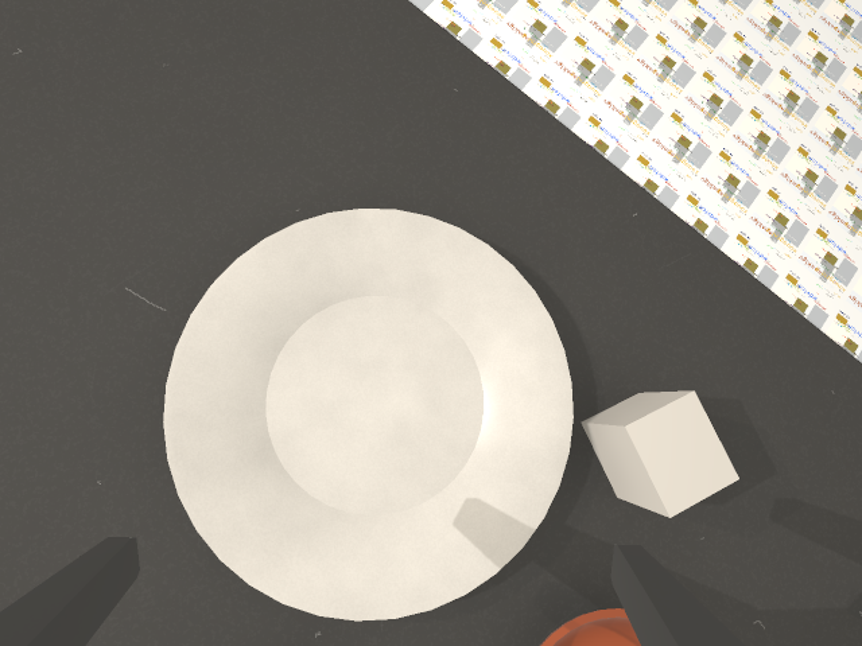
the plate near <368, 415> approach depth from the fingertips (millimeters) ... 93
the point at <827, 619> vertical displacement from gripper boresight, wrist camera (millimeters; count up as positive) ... -94
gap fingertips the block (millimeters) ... 115
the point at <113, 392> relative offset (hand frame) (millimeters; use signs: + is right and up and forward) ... -112, 6, 90
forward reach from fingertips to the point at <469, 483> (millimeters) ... 84
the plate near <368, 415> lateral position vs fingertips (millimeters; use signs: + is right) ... -13
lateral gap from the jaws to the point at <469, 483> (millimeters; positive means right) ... 28
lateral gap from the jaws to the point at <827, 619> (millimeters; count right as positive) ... 181
